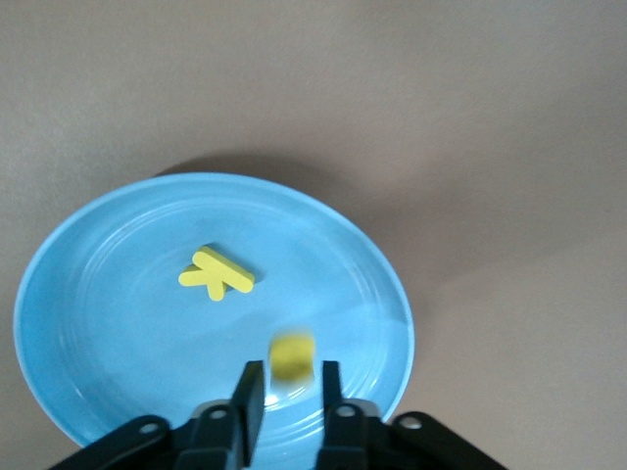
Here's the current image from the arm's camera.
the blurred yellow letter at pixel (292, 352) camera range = 154 millimeters
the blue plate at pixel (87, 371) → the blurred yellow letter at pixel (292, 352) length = 129 millimeters
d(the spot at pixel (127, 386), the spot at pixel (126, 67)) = 169 millimeters
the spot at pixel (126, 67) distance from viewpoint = 161 millimeters
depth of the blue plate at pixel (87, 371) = 205 millimeters
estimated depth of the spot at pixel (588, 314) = 227 millimeters
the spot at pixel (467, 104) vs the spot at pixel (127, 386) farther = The spot at pixel (127, 386)
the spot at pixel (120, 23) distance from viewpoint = 154 millimeters
